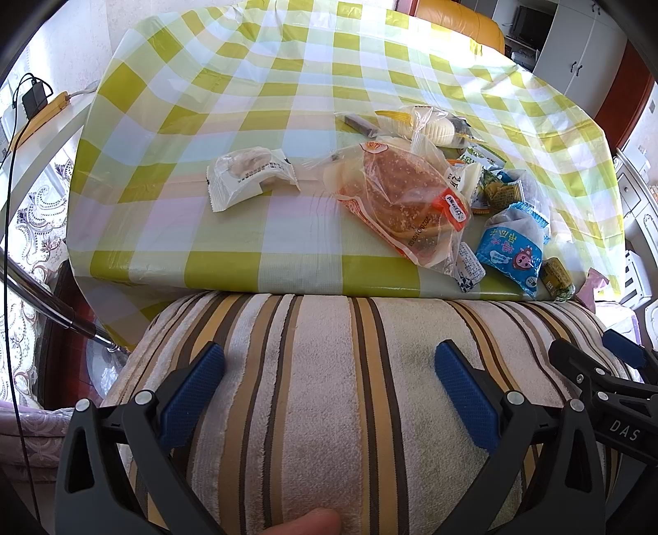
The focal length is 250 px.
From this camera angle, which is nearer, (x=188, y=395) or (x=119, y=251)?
(x=188, y=395)

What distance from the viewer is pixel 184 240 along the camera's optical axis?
0.568ft

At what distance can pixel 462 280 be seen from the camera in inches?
6.77

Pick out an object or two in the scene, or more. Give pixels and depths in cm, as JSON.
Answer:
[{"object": "striped cushion", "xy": [329, 412], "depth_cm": 8.4}]

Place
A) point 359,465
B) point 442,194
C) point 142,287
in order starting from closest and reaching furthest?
point 359,465, point 442,194, point 142,287

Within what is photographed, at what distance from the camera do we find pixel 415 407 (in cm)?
8.6

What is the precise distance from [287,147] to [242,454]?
10.08 inches

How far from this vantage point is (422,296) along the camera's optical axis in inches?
6.83

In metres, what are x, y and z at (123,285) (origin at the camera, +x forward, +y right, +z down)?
(0.167, -0.181, 0.010)

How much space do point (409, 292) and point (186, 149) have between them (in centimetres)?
27.0

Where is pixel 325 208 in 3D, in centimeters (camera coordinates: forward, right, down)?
(19.9, -0.3, -5.2)

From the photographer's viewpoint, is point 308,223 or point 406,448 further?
point 308,223

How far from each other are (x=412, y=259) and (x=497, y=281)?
0.093m

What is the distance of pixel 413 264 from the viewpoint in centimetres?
18.2

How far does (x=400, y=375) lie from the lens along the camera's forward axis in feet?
0.323

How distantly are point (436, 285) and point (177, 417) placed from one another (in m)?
0.176

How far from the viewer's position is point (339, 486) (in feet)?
0.199

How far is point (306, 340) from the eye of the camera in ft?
0.371
